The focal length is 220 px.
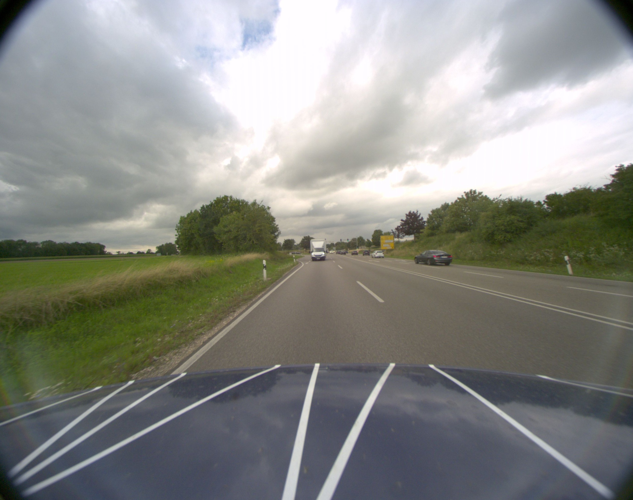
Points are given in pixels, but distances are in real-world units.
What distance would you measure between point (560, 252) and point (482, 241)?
10.9 metres

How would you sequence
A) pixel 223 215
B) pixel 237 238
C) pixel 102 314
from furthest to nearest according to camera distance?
pixel 223 215, pixel 237 238, pixel 102 314

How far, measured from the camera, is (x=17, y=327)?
413 centimetres

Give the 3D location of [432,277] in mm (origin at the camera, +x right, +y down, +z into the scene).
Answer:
(6464, 1391, 12490)

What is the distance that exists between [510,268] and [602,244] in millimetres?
4873

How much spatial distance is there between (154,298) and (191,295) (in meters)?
1.37

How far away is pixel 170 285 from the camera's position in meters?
8.50

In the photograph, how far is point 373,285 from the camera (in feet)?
32.7

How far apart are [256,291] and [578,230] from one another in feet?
79.3

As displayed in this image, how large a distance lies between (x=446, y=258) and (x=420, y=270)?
13.4ft

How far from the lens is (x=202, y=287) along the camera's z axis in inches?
386

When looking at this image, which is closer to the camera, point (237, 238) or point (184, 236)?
point (237, 238)

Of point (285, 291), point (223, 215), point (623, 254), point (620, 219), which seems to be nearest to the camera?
point (285, 291)

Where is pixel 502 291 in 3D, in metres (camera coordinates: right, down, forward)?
(7.02, 1.47, 8.42)

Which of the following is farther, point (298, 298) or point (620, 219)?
point (620, 219)

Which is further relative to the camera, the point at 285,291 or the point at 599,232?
the point at 599,232

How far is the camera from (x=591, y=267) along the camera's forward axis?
13429 millimetres

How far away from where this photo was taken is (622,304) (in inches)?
246

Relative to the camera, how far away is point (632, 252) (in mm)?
12562

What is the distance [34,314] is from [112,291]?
6.71ft

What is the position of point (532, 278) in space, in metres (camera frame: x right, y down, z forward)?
(11.24, 1.36, 11.64)

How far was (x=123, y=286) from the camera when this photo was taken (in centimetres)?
664

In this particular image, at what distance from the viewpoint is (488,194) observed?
127 ft
